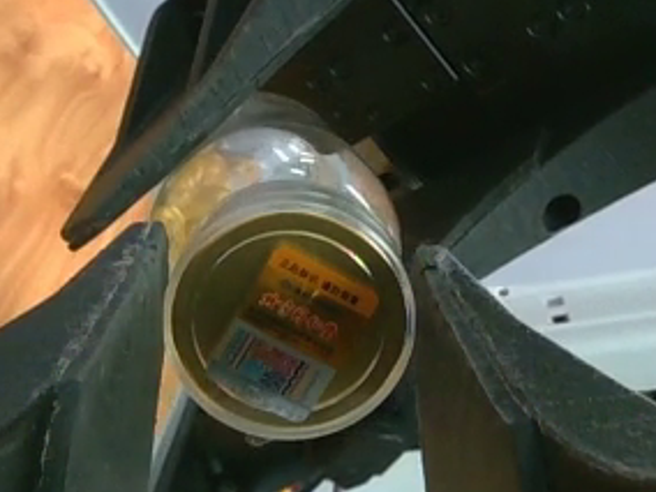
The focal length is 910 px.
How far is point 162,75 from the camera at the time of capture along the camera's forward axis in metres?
0.205

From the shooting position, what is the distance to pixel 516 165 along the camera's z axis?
0.199m

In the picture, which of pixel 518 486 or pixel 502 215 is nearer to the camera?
pixel 518 486

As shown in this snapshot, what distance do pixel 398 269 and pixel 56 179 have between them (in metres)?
0.412

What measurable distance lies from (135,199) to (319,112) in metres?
0.071

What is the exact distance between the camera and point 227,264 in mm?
137

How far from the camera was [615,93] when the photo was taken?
7.72 inches

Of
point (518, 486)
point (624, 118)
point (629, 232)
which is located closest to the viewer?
point (518, 486)

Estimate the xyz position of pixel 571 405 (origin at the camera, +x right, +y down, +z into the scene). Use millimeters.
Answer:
(22, 14, 84)

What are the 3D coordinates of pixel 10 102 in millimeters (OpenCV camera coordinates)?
(-182, -82, 504)

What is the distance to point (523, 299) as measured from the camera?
0.468 metres

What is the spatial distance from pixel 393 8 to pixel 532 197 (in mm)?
54

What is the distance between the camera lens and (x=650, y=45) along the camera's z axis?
19.6 centimetres

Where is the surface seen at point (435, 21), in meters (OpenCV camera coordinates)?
(0.025, -0.052, 0.206)

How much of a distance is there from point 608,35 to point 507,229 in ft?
0.159

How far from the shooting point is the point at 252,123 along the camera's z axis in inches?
7.44

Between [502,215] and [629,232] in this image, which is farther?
[629,232]

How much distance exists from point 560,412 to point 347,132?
155 millimetres

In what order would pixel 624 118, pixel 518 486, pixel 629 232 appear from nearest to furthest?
pixel 518 486
pixel 624 118
pixel 629 232

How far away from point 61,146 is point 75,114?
0.110 feet

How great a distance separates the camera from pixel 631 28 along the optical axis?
19.4cm

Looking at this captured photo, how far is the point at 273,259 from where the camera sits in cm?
13.6

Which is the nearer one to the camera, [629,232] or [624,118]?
[624,118]
